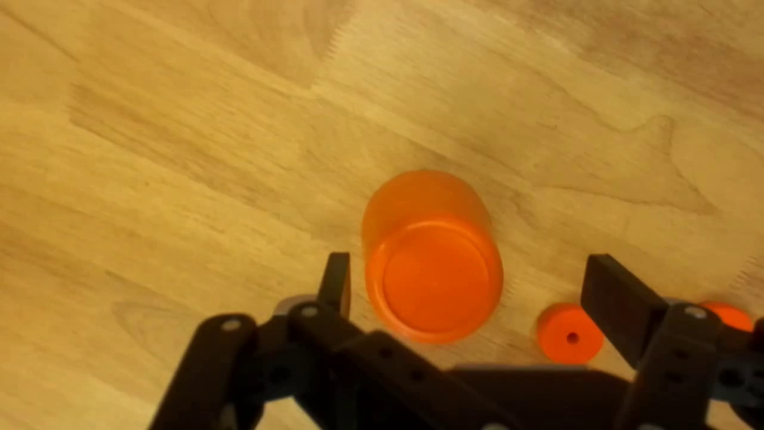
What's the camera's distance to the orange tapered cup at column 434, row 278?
17.5 cm
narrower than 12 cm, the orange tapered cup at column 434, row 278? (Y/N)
Y
